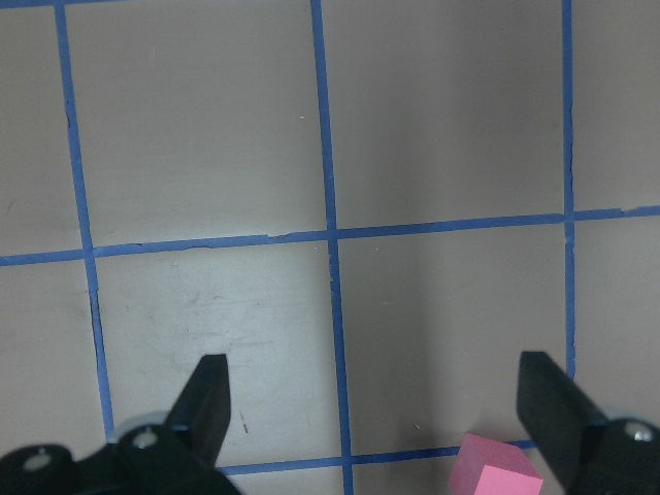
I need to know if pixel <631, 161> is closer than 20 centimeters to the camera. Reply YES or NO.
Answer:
NO
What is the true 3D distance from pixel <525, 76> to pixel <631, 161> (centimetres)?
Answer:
It's about 13.8 centimeters.
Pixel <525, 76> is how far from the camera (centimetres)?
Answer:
It's roughly 46.7 centimeters from the lens.
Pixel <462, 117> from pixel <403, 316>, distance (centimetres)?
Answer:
Straight line: 20.5 centimeters.
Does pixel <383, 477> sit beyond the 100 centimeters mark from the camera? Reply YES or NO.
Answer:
NO
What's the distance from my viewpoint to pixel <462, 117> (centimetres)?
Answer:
Close to 46.8 centimeters.
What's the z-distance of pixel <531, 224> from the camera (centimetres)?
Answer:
Depth: 48.3 centimeters.
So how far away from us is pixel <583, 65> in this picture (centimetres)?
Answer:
46.8 centimeters.
